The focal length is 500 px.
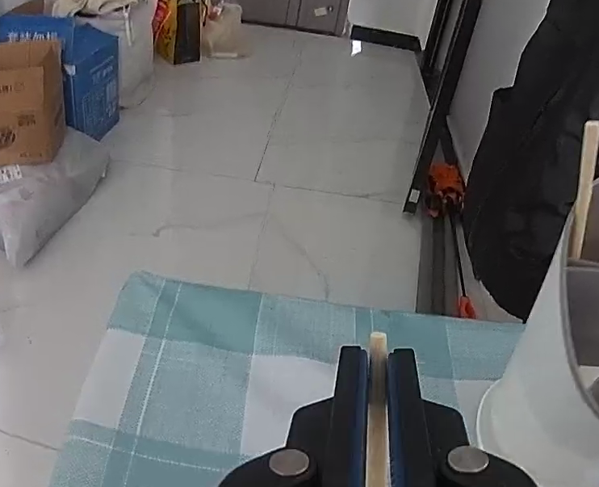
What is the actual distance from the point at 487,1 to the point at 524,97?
890 mm

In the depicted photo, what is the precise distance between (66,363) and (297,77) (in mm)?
1388

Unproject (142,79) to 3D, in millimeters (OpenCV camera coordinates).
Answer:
(-515, -517, 1483)

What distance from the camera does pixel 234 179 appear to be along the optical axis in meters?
1.229

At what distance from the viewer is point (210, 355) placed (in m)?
0.316

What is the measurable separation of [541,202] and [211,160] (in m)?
0.955

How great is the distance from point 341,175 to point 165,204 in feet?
1.534

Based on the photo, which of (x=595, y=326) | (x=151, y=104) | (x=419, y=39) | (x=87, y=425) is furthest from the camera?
(x=419, y=39)

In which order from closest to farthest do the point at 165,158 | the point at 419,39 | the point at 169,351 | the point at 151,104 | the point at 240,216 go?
the point at 169,351, the point at 240,216, the point at 165,158, the point at 151,104, the point at 419,39

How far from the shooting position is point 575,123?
42.3 cm

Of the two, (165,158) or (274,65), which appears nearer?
(165,158)

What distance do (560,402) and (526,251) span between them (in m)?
0.364

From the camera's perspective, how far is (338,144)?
143.1cm

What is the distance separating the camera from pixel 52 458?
631 mm

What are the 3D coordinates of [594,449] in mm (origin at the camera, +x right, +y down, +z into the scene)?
(137, 100, 192)

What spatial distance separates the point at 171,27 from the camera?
5.561ft

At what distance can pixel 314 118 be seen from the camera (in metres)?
1.557

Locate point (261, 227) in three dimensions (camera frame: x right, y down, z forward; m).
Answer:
(-0.083, -0.035, 1.102)

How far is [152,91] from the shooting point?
1.574 meters

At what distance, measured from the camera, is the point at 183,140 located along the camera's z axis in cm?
134.9

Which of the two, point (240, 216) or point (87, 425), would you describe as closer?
point (87, 425)

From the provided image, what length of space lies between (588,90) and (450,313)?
0.582 metres

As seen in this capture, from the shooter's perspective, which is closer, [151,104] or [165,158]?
[165,158]
